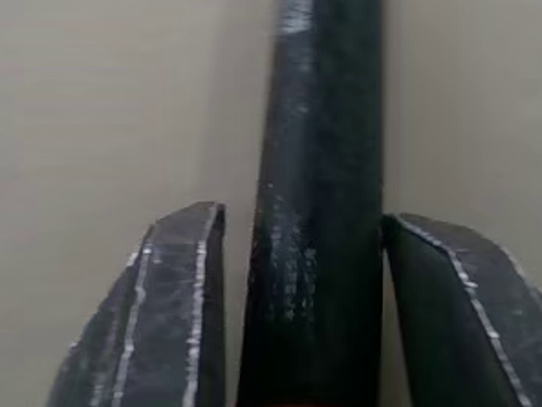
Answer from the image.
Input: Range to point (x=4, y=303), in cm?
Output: Approximately 11.1 cm.
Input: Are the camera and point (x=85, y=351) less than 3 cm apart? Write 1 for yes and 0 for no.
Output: 0
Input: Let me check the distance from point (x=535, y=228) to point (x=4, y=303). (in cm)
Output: Approximately 8.3 cm.
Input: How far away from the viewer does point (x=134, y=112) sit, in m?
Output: Approximately 0.126 m.
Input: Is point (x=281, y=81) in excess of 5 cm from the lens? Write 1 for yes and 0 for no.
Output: 1
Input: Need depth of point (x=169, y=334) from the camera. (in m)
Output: Approximately 0.067 m.
